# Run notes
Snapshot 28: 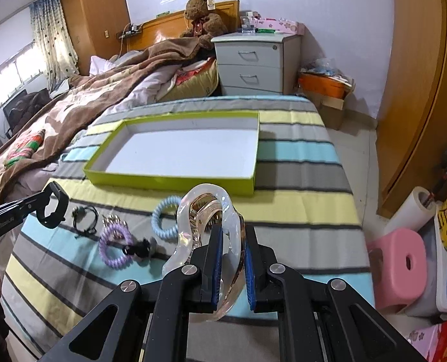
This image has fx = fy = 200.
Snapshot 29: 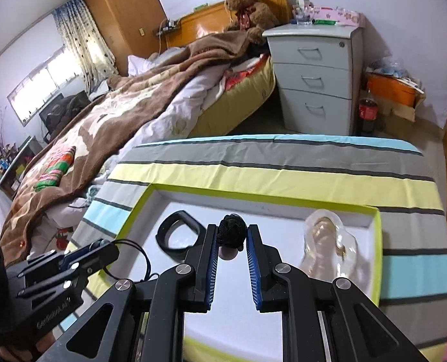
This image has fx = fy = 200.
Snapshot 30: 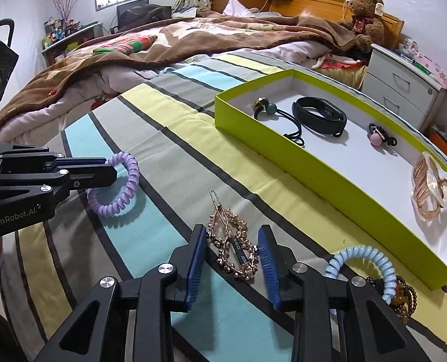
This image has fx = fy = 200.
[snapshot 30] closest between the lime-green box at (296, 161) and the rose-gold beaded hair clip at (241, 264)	The rose-gold beaded hair clip.
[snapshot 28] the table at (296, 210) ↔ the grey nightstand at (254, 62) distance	93 centimetres.
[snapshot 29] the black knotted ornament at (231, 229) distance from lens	12 centimetres.
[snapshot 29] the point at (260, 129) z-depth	109 centimetres.
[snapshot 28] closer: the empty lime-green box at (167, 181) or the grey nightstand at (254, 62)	The empty lime-green box.
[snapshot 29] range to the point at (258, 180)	25 centimetres.
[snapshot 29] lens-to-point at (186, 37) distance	150 centimetres.
